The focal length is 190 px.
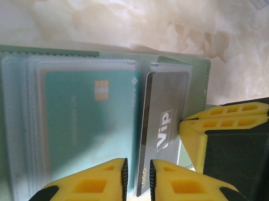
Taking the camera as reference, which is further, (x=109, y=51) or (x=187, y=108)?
(x=187, y=108)

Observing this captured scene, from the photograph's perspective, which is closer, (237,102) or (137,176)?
(137,176)

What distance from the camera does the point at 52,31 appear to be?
92 millimetres

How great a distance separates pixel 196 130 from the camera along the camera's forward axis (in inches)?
4.99

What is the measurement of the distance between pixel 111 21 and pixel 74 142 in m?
0.071

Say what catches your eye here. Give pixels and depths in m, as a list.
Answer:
- teal credit card (84, 122): 0.097 m

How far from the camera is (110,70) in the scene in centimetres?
10.0

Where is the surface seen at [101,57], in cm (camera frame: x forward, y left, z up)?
(10.8, 1.9, 2.5)

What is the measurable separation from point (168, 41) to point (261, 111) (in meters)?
0.079

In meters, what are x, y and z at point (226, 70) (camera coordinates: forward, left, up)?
(0.188, -0.095, 0.030)

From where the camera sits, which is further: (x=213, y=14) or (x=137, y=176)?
(x=213, y=14)

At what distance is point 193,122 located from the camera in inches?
5.55

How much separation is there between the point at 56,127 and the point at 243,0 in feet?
0.663

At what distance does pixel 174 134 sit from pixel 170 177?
0.082 m

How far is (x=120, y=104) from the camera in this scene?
10.8cm

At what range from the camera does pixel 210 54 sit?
6.57 inches

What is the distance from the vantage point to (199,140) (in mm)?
121

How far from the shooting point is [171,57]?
0.459 ft
